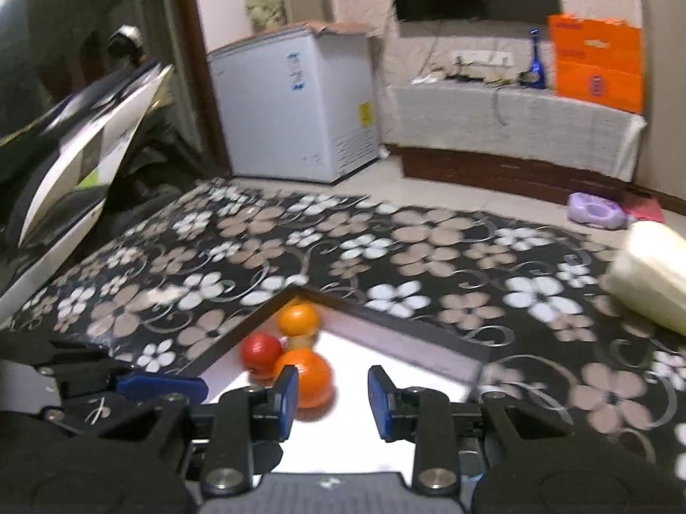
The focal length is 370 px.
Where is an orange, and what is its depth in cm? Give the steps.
Location: (316, 389)
Edge pixels: (287, 352), (326, 402)
Span in the image = √((326 - 287)² + (402 - 352)²) = 63 px
True span ≈ 4.3 cm
Distance from the camera = focal length · true span / span in the image = 370 · 4.3 / 63 = 25.3 cm
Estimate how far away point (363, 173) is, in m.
2.030
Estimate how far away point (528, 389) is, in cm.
23.1
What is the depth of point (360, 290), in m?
0.361
